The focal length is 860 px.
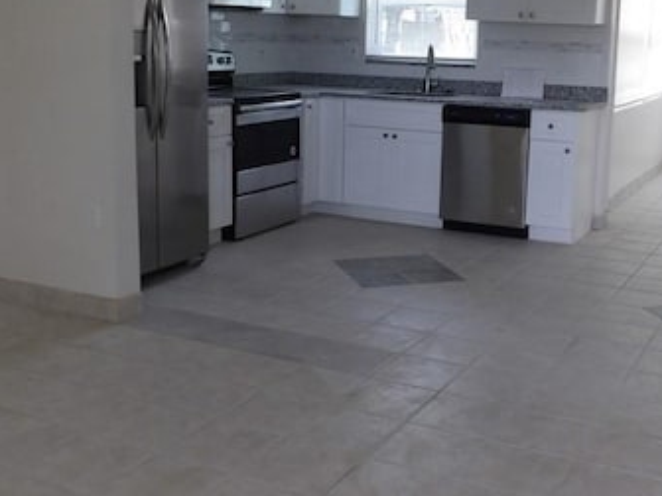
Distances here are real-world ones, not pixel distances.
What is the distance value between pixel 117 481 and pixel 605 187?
4.49 meters

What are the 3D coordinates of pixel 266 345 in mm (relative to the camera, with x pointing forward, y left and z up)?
(3930, 278, -426)

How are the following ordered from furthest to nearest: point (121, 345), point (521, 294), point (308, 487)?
1. point (521, 294)
2. point (121, 345)
3. point (308, 487)

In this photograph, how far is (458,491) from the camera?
107 inches

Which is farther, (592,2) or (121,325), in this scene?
(592,2)

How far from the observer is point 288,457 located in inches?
116

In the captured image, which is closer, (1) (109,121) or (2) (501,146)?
(1) (109,121)

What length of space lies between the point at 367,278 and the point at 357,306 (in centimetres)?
50

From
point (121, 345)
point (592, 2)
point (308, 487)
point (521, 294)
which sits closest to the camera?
point (308, 487)

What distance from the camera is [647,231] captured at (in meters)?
6.16

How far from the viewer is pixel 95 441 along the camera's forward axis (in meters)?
3.06

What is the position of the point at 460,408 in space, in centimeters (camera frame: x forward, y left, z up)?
(330, -49, -60)

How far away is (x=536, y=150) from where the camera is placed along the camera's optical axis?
18.6ft

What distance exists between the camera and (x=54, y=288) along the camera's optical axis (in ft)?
14.4

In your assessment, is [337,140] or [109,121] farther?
[337,140]

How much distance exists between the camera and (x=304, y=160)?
627 centimetres

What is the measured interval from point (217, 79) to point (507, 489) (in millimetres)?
4044

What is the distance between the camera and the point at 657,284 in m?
4.86

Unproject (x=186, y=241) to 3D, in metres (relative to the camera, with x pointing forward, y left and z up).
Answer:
(4.94, 0.80, 0.05)

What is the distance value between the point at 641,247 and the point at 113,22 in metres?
3.70

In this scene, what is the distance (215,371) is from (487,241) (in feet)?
8.92

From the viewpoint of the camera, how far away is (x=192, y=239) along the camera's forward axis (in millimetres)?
4979

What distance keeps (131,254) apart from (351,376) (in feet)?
4.40
